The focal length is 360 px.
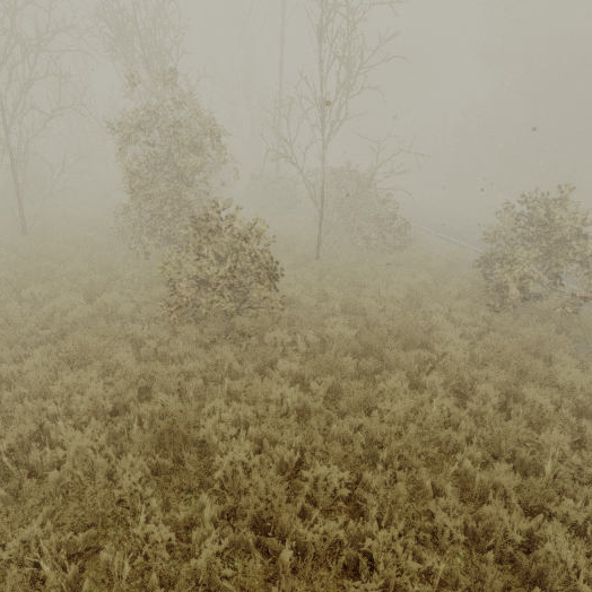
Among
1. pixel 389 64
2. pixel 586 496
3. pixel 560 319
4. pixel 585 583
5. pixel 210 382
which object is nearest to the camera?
pixel 585 583

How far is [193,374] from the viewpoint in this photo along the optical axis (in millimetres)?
6346

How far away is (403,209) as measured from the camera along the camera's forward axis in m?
27.3

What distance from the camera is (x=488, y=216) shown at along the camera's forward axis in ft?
94.0

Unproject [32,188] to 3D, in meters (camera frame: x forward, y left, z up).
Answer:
(18.85, 13.90, 5.65)

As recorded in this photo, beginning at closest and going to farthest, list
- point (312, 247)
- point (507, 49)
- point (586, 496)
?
point (586, 496), point (312, 247), point (507, 49)

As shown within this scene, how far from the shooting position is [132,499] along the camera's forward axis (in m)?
4.03

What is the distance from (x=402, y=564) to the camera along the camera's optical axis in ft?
11.2

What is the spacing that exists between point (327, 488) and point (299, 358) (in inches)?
122

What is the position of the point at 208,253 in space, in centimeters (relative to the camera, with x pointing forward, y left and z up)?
(733, 179, 85)

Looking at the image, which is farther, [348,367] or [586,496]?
[348,367]

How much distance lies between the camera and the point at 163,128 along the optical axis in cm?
876

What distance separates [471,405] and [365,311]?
3.72 m

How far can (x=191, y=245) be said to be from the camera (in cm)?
748

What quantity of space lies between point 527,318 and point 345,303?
16.9ft

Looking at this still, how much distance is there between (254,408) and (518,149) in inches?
1374

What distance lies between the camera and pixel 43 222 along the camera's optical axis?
15023 mm

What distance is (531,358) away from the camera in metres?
7.62

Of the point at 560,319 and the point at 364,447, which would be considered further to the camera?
the point at 560,319

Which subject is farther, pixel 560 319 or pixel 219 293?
pixel 560 319

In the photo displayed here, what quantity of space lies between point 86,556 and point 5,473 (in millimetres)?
1733

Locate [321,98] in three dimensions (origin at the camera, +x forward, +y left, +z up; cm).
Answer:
(1031, -70, 550)

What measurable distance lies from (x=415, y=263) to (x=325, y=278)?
14.4 feet
